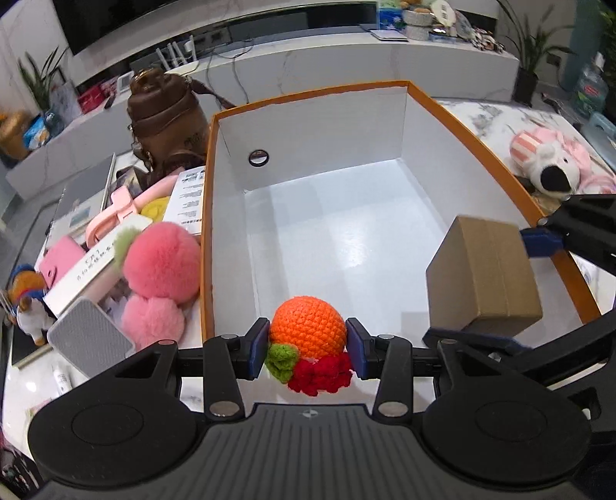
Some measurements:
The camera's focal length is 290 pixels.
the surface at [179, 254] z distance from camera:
23.4 centimetres
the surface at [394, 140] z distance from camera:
30.7 centimetres
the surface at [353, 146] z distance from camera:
31.0 centimetres
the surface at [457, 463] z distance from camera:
3.8 centimetres
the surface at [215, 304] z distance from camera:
15.0 centimetres
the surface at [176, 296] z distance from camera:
23.6 centimetres
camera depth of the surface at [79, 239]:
34.0 centimetres
